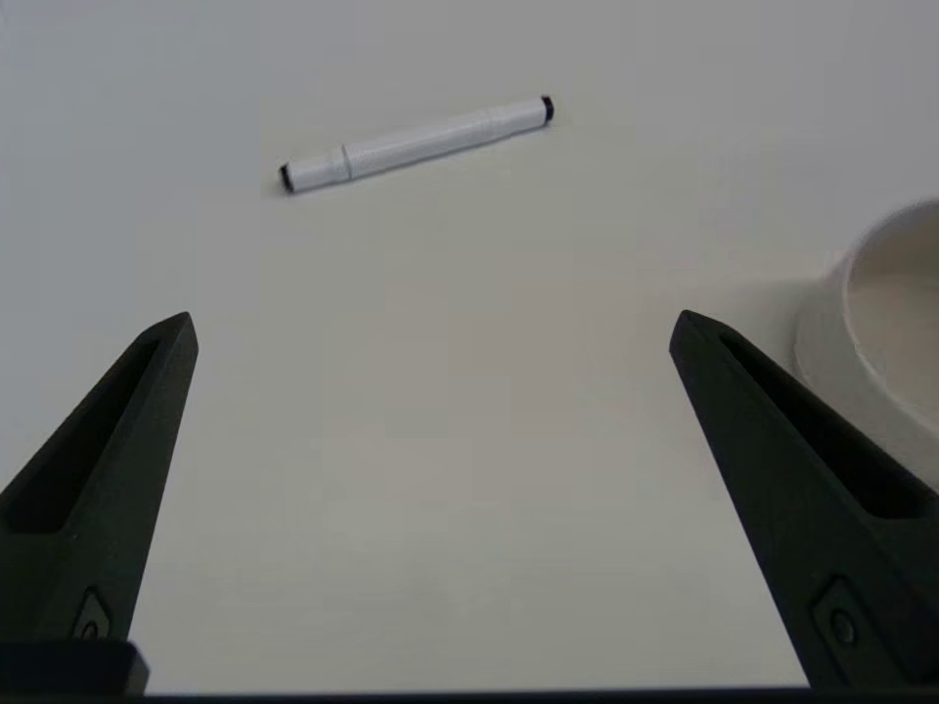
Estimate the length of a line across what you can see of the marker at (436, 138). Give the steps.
Actual size ≈ 15.6 cm
Endpoints: (280, 178), (553, 110)
Size in the image = √((553 − 280)² + (178 − 110)²) = 281 px
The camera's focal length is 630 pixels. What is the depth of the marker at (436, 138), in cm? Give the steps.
Depth = focal length × actual size ÷ size in the image = 630 × 15.6 ÷ 281 = 35.0 cm
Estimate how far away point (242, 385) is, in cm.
31.1
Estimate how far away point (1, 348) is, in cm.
33.2
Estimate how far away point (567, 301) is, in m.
0.313
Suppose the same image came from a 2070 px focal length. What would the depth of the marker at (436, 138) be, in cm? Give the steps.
Depth = focal length × actual size ÷ size in the image = 2070 × 15.6 ÷ 281 = 114.9 cm
